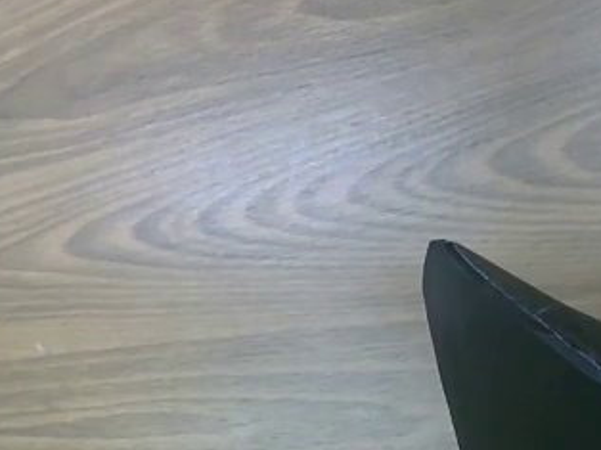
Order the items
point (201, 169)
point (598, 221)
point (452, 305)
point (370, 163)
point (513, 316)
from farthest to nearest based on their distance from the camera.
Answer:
1. point (201, 169)
2. point (370, 163)
3. point (598, 221)
4. point (452, 305)
5. point (513, 316)

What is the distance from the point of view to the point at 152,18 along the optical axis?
0.286 metres

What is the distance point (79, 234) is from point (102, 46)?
77mm

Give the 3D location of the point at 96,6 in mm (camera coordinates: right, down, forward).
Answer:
(-83, -89, 297)

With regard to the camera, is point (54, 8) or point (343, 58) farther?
point (54, 8)

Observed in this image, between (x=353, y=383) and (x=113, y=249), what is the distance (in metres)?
0.107

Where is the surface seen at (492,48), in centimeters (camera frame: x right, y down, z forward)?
(5.9, -5.5, 23.6)

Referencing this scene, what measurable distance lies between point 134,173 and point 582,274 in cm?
16.3

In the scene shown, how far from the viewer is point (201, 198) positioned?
28.0 cm

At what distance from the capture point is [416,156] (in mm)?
247

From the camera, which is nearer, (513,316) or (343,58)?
(513,316)

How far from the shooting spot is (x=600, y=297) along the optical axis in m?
0.227

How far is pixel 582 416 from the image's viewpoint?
88 millimetres

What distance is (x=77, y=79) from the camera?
302mm

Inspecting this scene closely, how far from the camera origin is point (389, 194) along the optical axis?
25.1 cm

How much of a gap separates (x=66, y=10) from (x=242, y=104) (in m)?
0.095

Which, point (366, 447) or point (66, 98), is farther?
point (66, 98)

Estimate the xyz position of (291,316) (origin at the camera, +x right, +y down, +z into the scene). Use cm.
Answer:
(-0.4, 3.1, 26.7)

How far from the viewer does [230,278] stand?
0.276m

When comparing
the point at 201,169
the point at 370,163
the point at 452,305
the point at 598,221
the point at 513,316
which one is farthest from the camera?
the point at 201,169

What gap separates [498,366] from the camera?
0.115 metres

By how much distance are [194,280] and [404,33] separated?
116 millimetres

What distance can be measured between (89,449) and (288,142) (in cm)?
14.9
